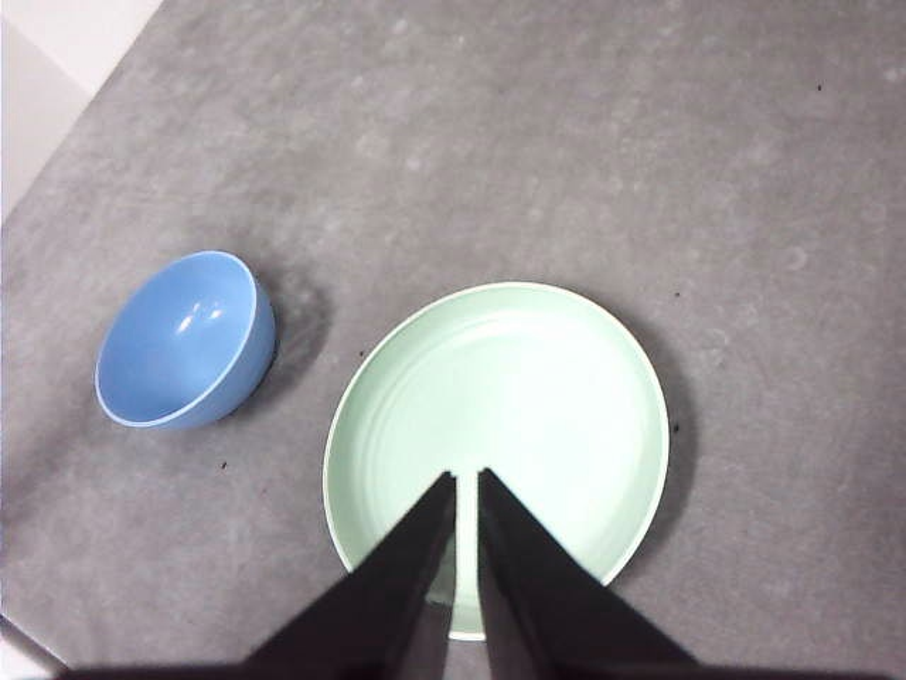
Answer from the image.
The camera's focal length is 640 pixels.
What's the distance from the claw tips to the blue bowl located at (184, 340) in metres? Answer in a sentence.
Measured from the fingertips, the blue bowl is 0.435 m away.
gripper to the green plate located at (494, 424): go left or go right? Answer in a sentence.
To center on the green plate, the arm must translate right.
How far forward along the approach axis does the green plate sit relative to the gripper's fingertips in metres? Answer in a sentence.
Counting only the direction the gripper points, the green plate is ahead of the jaw tips by 0.226 m.
